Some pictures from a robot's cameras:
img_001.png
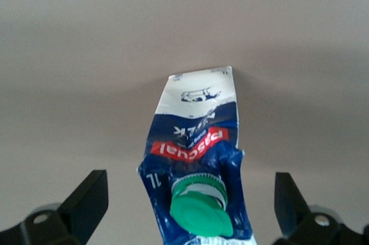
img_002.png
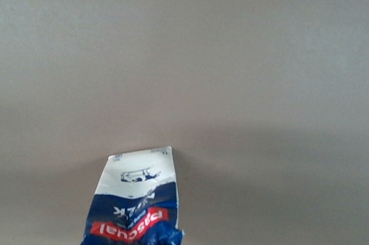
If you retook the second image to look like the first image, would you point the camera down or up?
down
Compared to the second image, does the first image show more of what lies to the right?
no
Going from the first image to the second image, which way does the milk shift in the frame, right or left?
left
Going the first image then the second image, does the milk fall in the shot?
yes
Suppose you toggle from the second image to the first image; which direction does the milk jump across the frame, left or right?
right
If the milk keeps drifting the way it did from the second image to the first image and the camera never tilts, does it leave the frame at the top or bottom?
top
